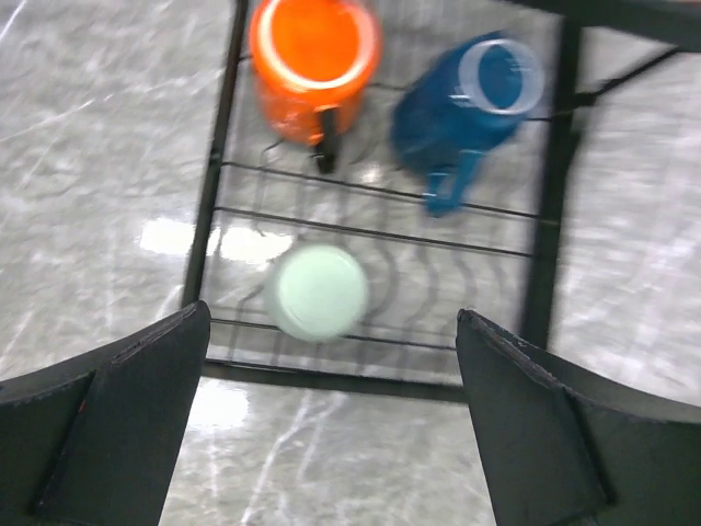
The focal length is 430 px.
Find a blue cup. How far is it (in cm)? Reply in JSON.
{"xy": [468, 104], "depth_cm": 26.0}
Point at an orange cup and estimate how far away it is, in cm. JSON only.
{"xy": [314, 48], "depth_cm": 27.1}
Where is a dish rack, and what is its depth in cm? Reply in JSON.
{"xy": [485, 258], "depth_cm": 40.4}
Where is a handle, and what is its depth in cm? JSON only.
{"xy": [326, 150], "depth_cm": 30.1}
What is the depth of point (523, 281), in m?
0.410
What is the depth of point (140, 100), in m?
0.360
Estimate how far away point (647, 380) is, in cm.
43.0
